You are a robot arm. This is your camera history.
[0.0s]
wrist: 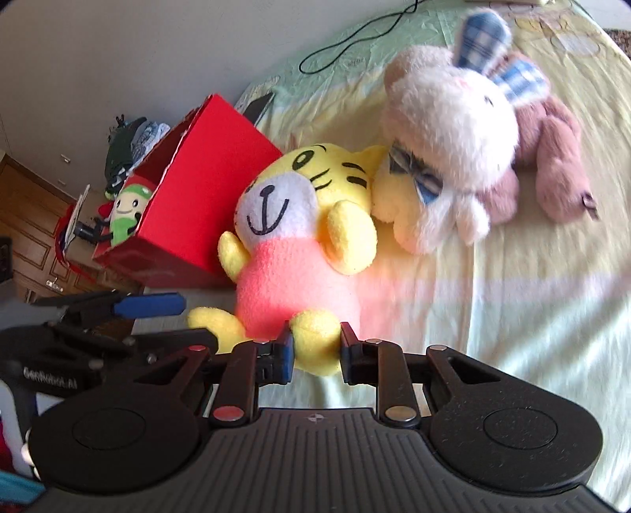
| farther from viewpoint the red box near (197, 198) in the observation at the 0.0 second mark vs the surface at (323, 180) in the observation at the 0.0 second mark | The red box near (197, 198) in the observation at the 0.0 second mark |
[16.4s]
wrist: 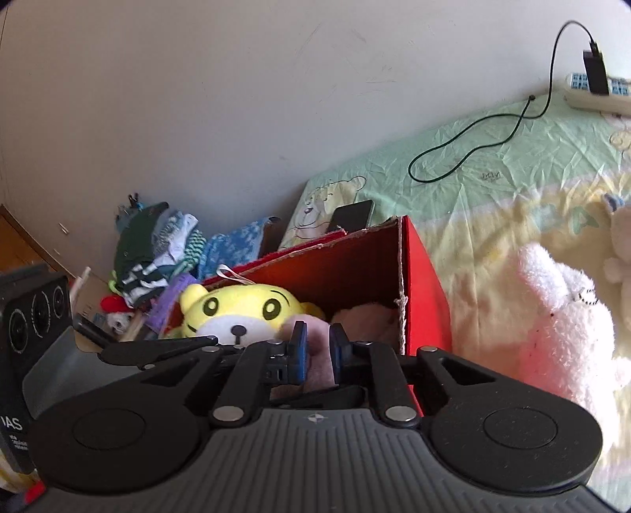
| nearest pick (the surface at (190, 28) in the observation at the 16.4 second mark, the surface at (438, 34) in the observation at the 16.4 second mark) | The surface at (438, 34) in the observation at the 16.4 second mark |
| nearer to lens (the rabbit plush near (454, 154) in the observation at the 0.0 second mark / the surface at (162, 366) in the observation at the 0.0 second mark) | The surface at (162, 366) in the observation at the 0.0 second mark |
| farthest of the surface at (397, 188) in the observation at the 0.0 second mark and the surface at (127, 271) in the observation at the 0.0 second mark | The surface at (127, 271) in the observation at the 0.0 second mark |
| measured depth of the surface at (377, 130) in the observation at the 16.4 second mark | 0.54 meters |
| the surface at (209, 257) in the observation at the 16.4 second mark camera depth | 0.75 meters |
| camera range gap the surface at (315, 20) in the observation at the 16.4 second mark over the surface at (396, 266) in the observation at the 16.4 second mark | 0.16 meters |
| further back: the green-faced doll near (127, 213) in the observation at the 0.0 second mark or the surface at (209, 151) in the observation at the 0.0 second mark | The green-faced doll near (127, 213) in the observation at the 0.0 second mark |
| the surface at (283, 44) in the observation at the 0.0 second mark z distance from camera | 0.57 meters |
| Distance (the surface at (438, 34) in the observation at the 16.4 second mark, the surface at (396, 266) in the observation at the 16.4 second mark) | 0.43 meters |
